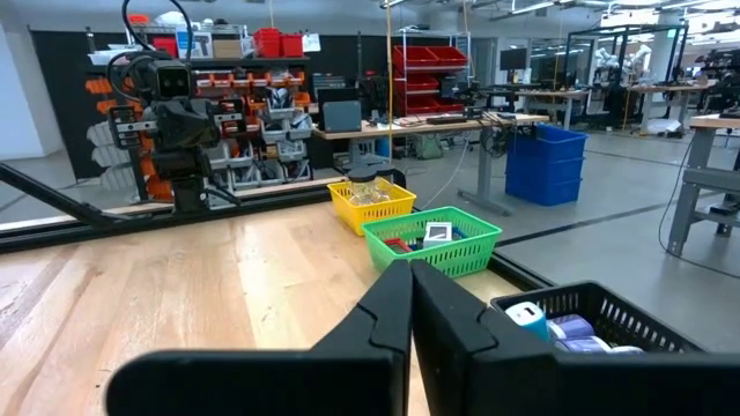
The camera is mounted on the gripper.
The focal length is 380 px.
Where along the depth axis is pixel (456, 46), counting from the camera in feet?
approximately 15.3 ft
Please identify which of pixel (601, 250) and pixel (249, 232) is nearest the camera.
pixel (249, 232)
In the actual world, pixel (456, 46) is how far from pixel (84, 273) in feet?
approximately 16.0 ft
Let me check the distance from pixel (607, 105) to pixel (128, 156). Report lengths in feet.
approximately 18.4 ft
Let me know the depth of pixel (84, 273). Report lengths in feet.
approximately 1.7 ft
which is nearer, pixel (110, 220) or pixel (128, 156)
pixel (110, 220)
